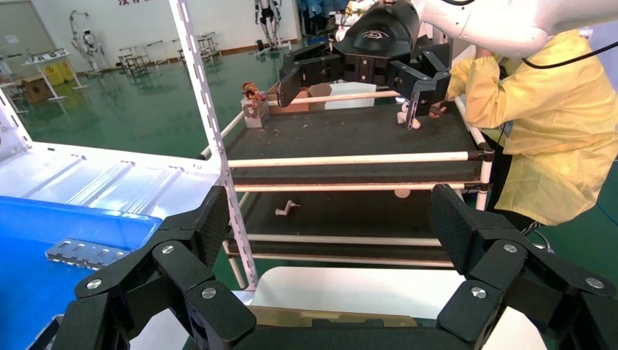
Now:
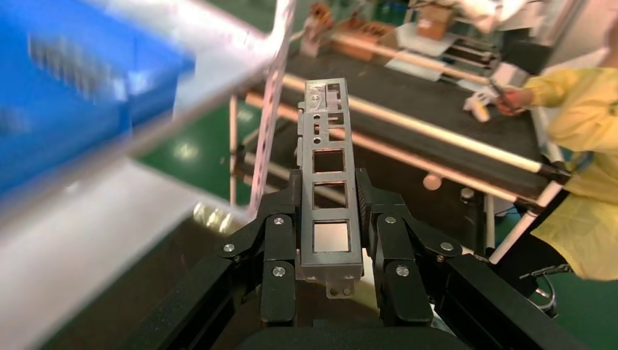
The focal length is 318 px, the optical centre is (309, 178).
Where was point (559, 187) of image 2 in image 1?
[489, 163]
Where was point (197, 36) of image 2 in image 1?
[157, 185]
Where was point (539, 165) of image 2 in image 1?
[467, 153]
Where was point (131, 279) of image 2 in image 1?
out of view
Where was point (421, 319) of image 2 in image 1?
on the gripper
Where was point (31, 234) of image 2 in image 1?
out of view
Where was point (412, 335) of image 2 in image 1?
on the gripper
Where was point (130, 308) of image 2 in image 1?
out of view
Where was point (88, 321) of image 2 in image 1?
out of view
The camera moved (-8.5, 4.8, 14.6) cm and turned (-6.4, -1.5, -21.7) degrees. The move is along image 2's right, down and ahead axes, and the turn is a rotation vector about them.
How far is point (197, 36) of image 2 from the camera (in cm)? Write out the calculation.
In image 1: (157, 185)
Lens distortion: small
With the camera's turn undone = (157, 185) rotated by (6.4, 1.5, 21.7) degrees = (180, 95)
Parallax in y = 95 - 36 = 59 px
Pixels from centre = 95 - 178 = -83 px
Depth = (focal length * move down - pixels from centre * move ahead) / parallax = (318 * 4.8 - (-83) * 14.6) / 59 = (1526.4 - (-1211.8)) / 59 = 2738.2 / 59 = 46.4 cm
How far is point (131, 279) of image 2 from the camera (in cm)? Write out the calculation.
In image 1: out of view, so can't triangulate
Depth ~ 46.5 cm
